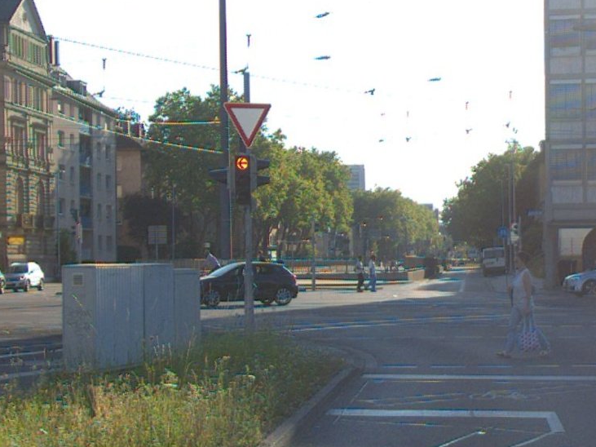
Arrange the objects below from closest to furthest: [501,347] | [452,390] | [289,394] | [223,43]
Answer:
[289,394]
[452,390]
[501,347]
[223,43]

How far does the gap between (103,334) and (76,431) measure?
4857mm

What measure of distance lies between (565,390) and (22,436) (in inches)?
297

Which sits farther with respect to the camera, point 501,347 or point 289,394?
point 501,347

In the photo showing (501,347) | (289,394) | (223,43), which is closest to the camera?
(289,394)

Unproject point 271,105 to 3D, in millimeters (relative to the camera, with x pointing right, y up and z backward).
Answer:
(-428, 1930, -22818)

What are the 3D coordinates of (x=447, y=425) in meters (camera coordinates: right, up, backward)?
(1.39, -1.79, -12.18)

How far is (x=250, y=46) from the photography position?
28.4 m

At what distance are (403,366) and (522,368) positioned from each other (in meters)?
1.69

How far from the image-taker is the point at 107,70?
104ft

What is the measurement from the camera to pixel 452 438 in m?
11.2

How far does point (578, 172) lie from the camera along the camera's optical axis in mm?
64630

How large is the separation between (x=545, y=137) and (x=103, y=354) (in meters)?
53.5

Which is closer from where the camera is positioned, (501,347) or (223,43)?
(501,347)

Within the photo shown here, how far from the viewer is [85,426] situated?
9.87m

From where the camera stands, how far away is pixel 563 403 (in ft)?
45.5

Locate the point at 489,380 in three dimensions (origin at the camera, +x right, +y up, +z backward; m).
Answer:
(2.44, -1.90, -16.61)

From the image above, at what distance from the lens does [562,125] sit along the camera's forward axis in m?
64.9

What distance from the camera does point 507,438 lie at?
1119 cm

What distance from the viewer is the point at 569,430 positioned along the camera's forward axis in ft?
38.9

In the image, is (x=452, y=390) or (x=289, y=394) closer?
(x=289, y=394)

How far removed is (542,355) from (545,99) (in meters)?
46.2

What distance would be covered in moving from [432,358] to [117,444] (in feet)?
38.1
